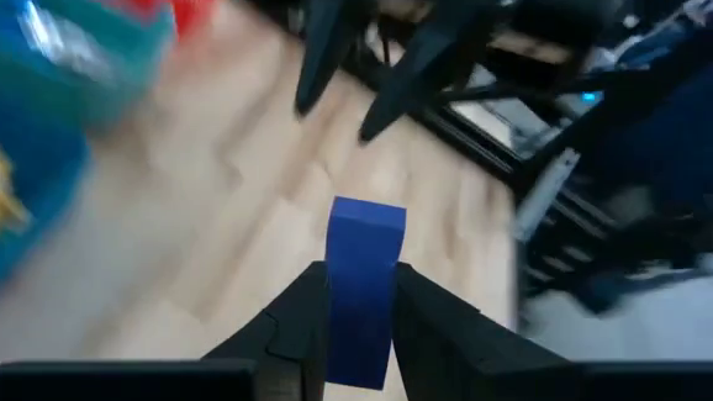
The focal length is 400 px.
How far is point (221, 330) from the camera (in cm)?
31.7
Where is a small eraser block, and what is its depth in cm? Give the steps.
Location: (365, 230)
Edge pixels: (346, 384), (369, 203)
Size in pixels = sqrt((369 - 346)^2 + (384 - 203)^2) = 182 px
Actual size: about 4.7 cm
Distance = focal length * actual size / size in pixels = 400 * 4.7 / 182 = 10.3 cm
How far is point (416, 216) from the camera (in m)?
0.50
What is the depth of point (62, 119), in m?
0.32
